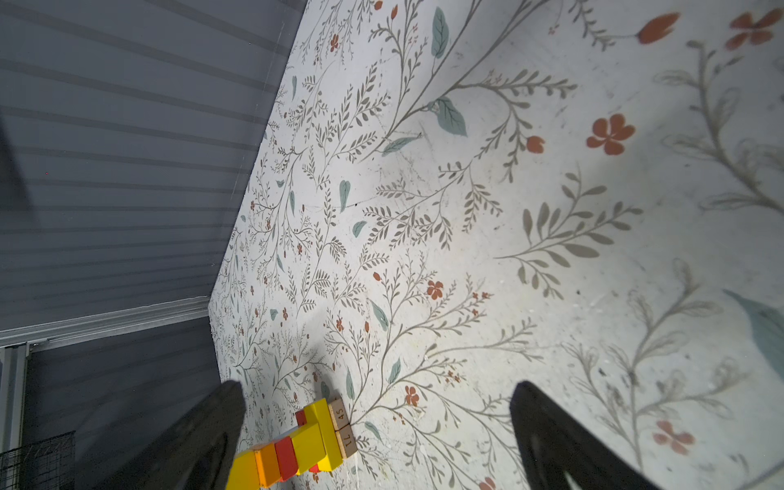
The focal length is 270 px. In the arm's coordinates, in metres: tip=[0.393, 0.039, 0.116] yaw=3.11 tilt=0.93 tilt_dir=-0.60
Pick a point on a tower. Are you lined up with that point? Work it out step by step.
Tower: pixel (297, 445)
Spot straight below the gripper: (507, 325)
Offset right in the image ≈ -0.177 m
Offset up in the image ≈ -0.142 m
Image right, in the arm's axes = (cos(yaw), sin(yaw)) = (cos(3.11), sin(3.11)) = (-1.000, 0.032)
Image up, in the arm's axes = (-sin(yaw), cos(yaw)) = (-0.032, -1.000)
Move = offset right × image right + offset up × image up = -0.177 × (-1.000, 0.032) + (-0.142) × (-0.032, -1.000) = (0.182, 0.136) m
Target = tip + move = (0.393, 0.039) + (0.182, 0.136) = (0.575, 0.175) m
Distance to move = √(0.182² + 0.136²) = 0.227 m
Lined up (within 0.02 m)? 0.227 ≥ 0.02, so no
